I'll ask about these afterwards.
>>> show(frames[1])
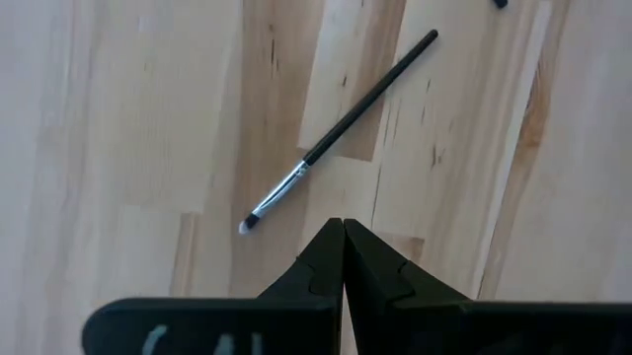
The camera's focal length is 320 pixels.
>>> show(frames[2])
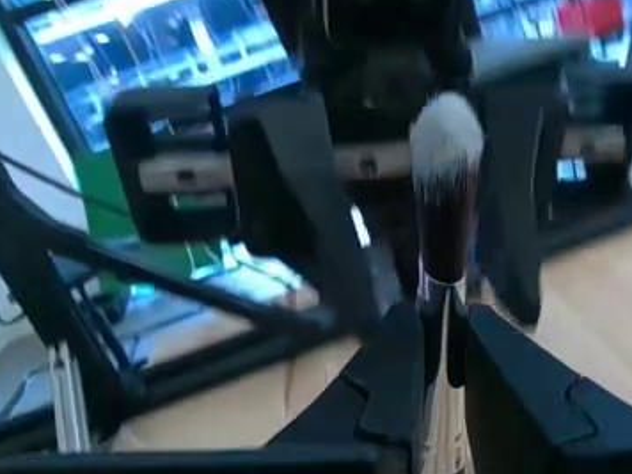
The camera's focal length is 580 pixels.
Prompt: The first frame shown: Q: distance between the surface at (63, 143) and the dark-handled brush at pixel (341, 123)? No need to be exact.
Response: 6 inches

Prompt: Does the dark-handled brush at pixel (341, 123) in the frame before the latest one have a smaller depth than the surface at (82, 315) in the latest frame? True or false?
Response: true

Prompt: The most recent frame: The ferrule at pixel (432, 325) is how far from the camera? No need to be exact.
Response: 4 inches

